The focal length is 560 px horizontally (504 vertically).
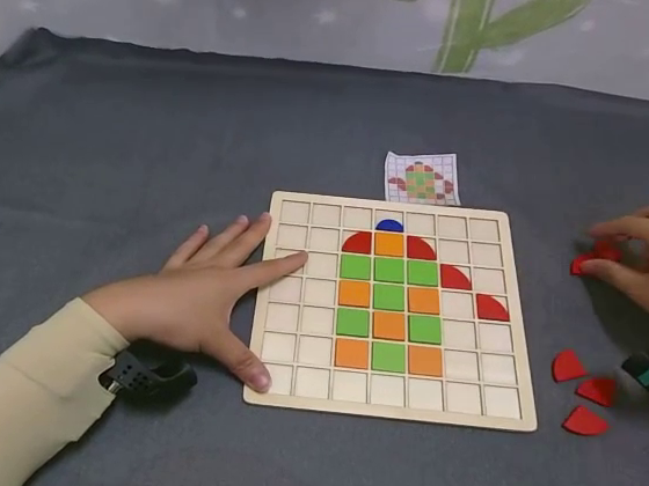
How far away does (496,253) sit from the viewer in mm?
526

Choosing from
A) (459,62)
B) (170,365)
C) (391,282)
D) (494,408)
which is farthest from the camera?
(459,62)

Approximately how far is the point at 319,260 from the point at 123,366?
198 millimetres

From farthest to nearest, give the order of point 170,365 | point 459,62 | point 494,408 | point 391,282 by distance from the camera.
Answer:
1. point 459,62
2. point 391,282
3. point 494,408
4. point 170,365

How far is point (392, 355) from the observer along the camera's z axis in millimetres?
458

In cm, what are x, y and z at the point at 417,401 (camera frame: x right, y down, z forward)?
(7.2, 13.6, 44.1)

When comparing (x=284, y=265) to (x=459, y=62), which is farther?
(x=459, y=62)

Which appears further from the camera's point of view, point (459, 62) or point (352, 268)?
point (459, 62)

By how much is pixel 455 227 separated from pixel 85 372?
0.35 meters

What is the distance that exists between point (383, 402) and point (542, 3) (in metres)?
0.42

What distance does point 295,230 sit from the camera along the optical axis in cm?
51.6

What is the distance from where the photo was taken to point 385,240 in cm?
51.7

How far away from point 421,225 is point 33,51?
0.48 meters

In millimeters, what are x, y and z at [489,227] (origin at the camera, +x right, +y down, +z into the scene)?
(153, -15, 543)

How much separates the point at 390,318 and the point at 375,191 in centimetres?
14.8

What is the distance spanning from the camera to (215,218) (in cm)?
51.2

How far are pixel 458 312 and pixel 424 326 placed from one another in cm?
3.4

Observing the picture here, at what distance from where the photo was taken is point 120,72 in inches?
24.09

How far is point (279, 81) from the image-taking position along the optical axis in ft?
2.06

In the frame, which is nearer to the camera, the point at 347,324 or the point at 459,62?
the point at 347,324

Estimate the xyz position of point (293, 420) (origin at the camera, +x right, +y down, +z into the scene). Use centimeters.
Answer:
(-2.4, 15.0, 42.5)

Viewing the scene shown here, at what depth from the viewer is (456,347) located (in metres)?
0.47

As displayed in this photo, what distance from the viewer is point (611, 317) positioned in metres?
0.49
